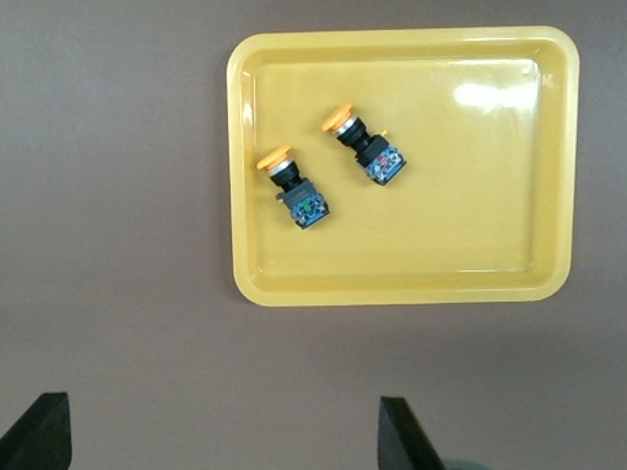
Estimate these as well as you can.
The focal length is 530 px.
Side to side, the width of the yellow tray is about 33.6cm.
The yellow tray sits 52.7cm from the camera.
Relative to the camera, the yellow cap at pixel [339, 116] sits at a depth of 50.0cm.
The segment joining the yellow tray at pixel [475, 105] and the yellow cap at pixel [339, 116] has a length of 14.5cm.
